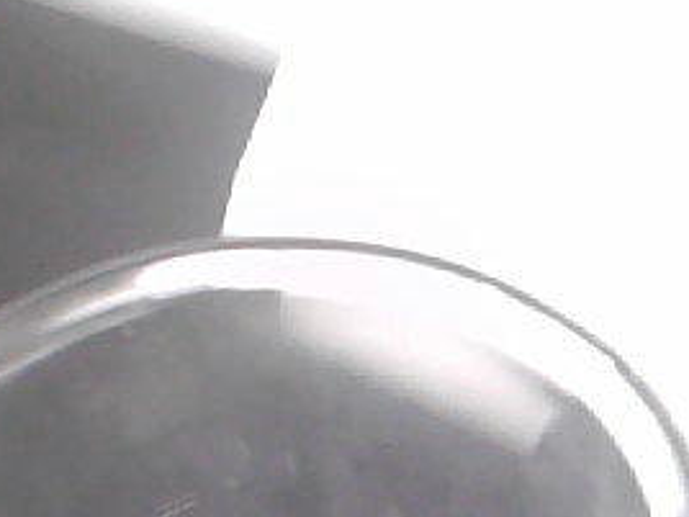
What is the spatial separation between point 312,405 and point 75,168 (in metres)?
0.549

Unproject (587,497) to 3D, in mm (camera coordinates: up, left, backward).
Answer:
(-19, -20, -102)

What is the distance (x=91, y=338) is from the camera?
110 millimetres

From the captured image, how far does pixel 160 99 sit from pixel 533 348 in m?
0.626

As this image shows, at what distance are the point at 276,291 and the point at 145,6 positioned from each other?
732 mm

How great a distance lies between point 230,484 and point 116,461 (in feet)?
0.038

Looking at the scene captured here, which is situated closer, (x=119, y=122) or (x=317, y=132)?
(x=317, y=132)

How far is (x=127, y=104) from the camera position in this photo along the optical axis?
70.9cm

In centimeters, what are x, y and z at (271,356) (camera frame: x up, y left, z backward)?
(-0.9, 0.7, -11.5)

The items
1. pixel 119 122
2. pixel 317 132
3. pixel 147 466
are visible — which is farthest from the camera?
pixel 119 122

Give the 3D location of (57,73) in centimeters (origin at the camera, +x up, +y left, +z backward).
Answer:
(10.7, 16.6, -74.2)

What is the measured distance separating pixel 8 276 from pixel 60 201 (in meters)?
0.069

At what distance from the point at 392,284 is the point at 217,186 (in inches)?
20.67

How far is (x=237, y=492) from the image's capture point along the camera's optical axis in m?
0.118

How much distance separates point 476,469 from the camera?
110mm

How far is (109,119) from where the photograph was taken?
0.691m

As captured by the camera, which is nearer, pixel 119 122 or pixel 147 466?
pixel 147 466

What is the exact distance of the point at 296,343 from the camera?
11.5 cm

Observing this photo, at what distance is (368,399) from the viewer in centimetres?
11.4

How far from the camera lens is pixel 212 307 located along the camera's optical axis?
0.114 meters

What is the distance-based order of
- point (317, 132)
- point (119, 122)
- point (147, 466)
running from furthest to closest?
point (119, 122) → point (317, 132) → point (147, 466)

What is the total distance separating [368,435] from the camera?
4.54 inches
